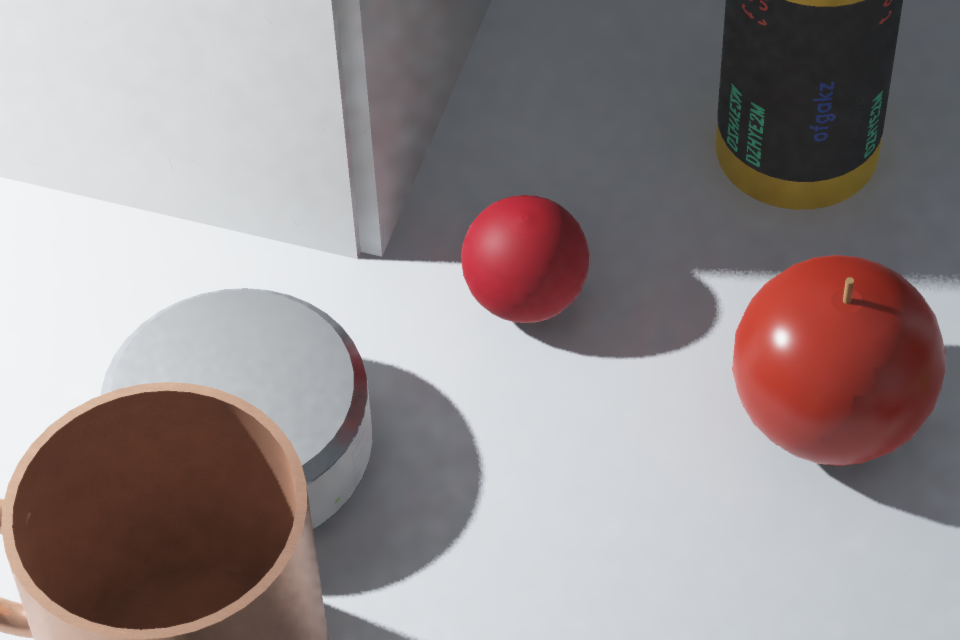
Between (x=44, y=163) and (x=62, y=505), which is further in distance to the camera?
(x=44, y=163)

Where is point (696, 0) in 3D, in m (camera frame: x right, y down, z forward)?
(0.081, -0.119, 0.948)

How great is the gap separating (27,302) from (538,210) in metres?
0.180

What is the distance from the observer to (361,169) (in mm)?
843

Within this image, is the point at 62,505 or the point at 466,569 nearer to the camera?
the point at 62,505

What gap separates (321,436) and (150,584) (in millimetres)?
71

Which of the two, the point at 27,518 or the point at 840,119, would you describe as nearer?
the point at 27,518

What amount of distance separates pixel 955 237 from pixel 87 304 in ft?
0.982

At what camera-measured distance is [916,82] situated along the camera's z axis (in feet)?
3.019

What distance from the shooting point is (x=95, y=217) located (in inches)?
35.09

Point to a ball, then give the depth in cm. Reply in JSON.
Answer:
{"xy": [525, 258], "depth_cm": 82.6}

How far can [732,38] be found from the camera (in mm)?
844

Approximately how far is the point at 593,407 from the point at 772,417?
2.79 inches

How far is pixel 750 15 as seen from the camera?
82.4 cm

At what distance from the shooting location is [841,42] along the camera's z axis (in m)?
0.819

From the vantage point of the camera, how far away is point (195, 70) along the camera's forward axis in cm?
82.3

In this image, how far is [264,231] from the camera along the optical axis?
881 millimetres

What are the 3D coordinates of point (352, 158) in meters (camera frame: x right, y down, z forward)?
(-0.042, -0.053, 0.840)
